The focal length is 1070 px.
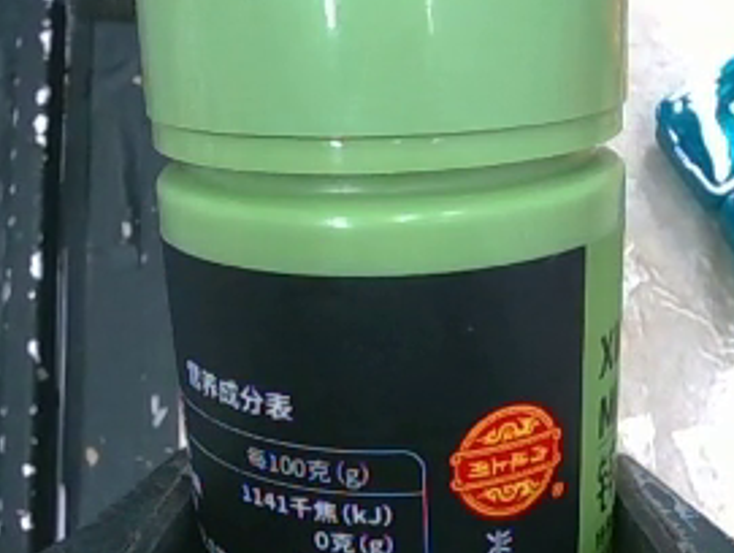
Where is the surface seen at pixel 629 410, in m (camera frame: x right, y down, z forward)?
(0.068, 0.035, 0.273)

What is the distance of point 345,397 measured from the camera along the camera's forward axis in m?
0.099

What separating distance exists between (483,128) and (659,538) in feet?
0.156

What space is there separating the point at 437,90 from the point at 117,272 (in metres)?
0.233

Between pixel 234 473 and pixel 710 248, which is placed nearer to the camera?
pixel 234 473

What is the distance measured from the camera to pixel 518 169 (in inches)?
3.78

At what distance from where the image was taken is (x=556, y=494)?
106 mm

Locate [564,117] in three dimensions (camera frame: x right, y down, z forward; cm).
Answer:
(1.8, -1.4, 9.6)

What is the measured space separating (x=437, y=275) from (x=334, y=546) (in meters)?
0.030

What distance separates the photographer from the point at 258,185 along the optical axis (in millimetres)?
98

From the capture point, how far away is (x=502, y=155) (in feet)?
0.307

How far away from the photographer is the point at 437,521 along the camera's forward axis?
102 millimetres

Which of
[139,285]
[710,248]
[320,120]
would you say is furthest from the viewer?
[139,285]

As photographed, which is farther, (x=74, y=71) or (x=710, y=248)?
(x=74, y=71)

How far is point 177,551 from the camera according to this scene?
0.369ft

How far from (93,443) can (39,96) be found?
0.333ft

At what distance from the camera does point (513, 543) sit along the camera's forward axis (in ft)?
0.345

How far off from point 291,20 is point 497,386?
3.8 cm

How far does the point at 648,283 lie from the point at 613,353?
0.174 metres

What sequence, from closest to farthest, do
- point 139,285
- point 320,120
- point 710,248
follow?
point 320,120, point 710,248, point 139,285

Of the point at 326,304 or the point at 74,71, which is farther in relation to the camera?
the point at 74,71

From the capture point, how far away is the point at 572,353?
10.3cm

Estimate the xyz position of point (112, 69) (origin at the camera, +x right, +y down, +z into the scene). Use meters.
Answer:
(-0.074, -0.060, 0.321)
